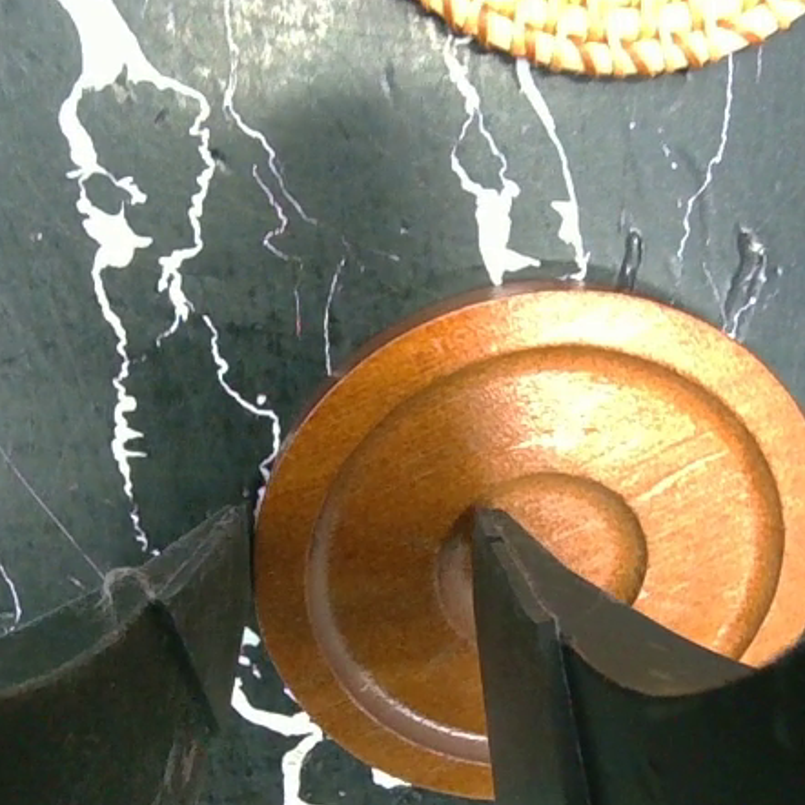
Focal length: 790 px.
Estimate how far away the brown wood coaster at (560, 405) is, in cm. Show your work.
Physical size ≈ 10.6 cm
Edges: (269, 647), (787, 393)
Size in the image = sqrt((787 - 269)^2 + (647 - 393)^2) = 577 px
Distance = focal length * physical size / size in the image = 790 * 10.6 / 577 = 14.5 cm
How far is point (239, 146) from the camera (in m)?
0.129
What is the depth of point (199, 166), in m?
0.130
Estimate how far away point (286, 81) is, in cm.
12.6
